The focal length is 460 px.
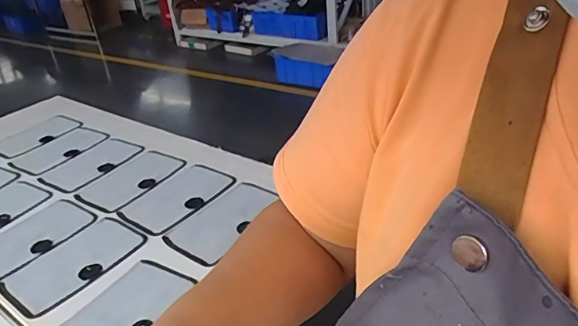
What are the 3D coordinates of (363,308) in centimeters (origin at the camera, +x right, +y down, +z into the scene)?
(3.6, 7.0, 22.2)

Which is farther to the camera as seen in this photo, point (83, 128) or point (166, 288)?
point (83, 128)

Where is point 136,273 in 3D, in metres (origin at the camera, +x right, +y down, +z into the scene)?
(-0.248, 0.181, 0.745)

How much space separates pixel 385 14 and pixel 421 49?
0.04m

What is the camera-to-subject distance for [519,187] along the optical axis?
18.0 centimetres

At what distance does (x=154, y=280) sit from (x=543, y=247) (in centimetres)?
65.0

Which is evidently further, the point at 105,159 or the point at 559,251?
the point at 105,159

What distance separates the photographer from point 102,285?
736 mm

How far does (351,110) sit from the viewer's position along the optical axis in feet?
0.88

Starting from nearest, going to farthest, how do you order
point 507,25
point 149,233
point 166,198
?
1. point 507,25
2. point 149,233
3. point 166,198

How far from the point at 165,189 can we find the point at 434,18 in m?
0.82

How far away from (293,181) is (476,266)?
0.16m

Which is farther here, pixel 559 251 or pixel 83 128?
pixel 83 128

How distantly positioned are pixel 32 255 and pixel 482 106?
840mm

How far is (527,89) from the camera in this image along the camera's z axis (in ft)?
0.60

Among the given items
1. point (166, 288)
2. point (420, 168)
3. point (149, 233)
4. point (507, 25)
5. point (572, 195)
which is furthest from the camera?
point (149, 233)

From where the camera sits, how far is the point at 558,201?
16.9 centimetres

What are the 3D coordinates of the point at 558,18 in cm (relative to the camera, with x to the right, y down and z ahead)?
(10.6, -5.7, 17.9)

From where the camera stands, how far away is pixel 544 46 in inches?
7.12

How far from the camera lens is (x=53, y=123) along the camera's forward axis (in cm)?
125.0

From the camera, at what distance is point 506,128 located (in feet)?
0.61

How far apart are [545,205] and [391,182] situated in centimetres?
7.6

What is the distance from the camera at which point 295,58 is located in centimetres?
288.1
